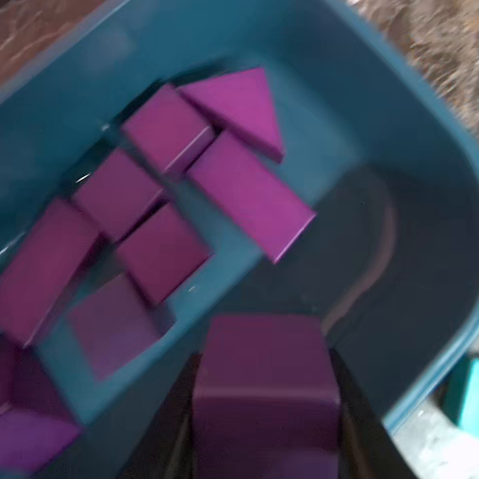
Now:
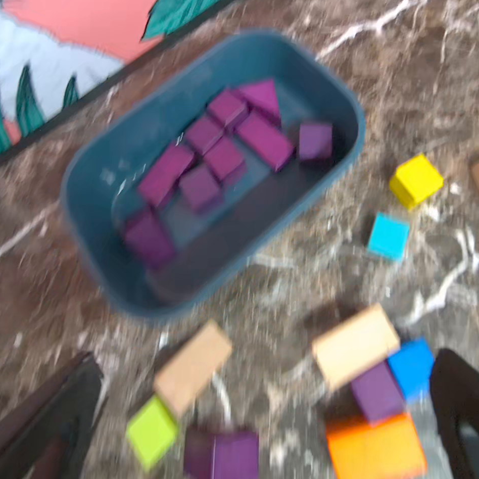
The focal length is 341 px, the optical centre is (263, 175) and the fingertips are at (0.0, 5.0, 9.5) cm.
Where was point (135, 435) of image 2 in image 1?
out of view
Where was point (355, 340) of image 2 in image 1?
out of view
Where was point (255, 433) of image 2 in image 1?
out of view
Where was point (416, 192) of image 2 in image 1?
out of view
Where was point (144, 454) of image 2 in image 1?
out of view
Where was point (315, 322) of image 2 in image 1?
out of view
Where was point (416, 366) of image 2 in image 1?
out of view
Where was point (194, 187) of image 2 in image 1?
[96, 318]
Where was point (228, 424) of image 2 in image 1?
out of view
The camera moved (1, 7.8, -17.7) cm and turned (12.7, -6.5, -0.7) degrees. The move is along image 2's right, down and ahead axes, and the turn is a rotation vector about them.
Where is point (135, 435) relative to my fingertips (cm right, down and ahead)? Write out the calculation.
Match in image 1: out of view, so can't triangulate
Depth by eye ≈ 26.0 cm
Right of the camera ≈ -9.8 cm
Down from the camera ≈ 18.7 cm
Offset = (right, down, depth) − fingertips = (-9.8, 18.7, 26.0) − (0.0, 5.0, 9.5) = (-9.8, 13.7, 16.5) cm
Between the fingers? no
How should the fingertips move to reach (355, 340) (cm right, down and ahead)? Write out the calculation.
Match in image 1: out of view, so can't triangulate
Depth by eye ≈ 25.3 cm
Right of the camera ≈ 6.8 cm
Down from the camera ≈ 11.5 cm
Offset = (right, down, depth) − fingertips = (6.8, 11.5, 25.3) − (0.0, 5.0, 9.5) = (6.8, 6.5, 15.8) cm
Between the fingers? no
